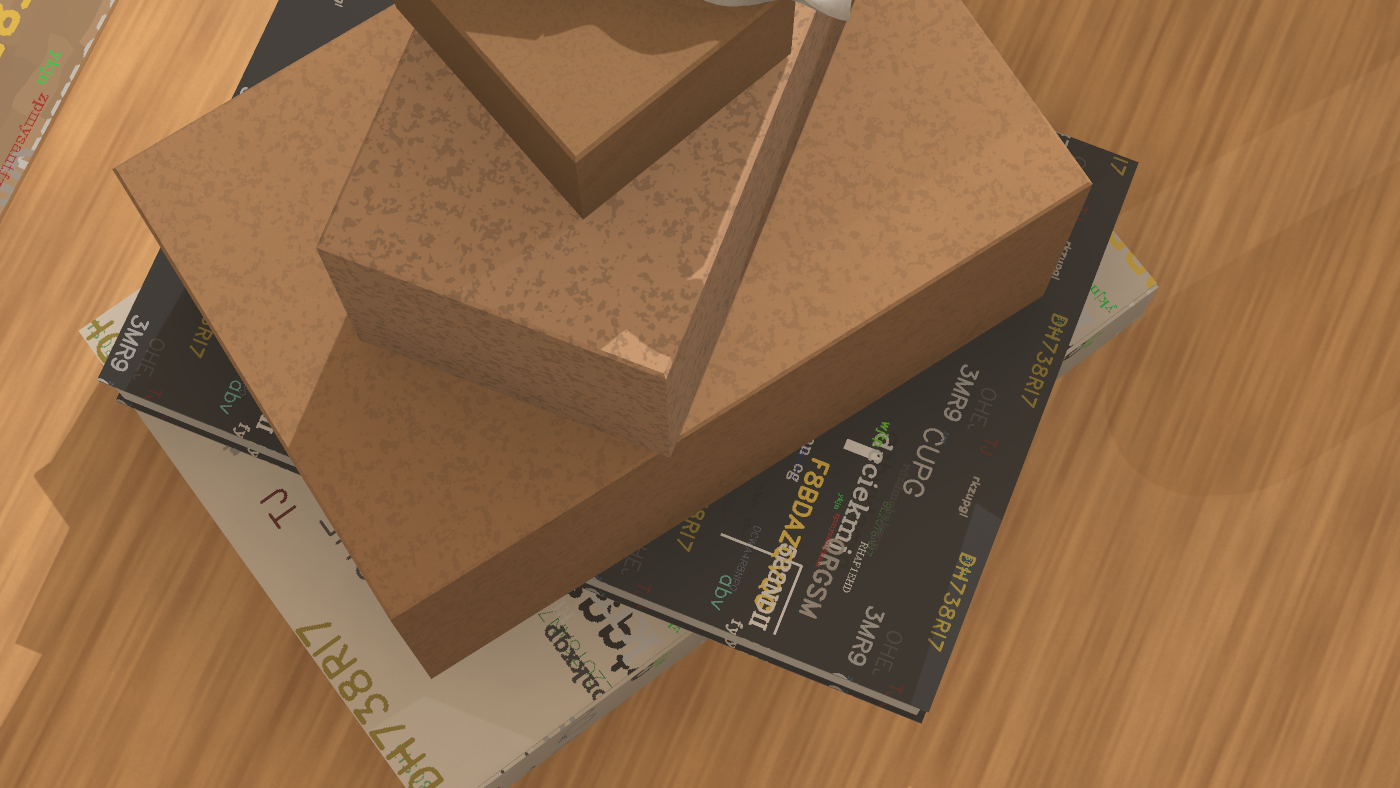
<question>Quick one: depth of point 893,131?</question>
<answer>600 millimeters.</answer>
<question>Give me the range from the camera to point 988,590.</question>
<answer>721 millimeters.</answer>
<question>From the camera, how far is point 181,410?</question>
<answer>678 millimeters.</answer>
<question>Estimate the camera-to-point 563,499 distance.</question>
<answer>578 millimeters.</answer>
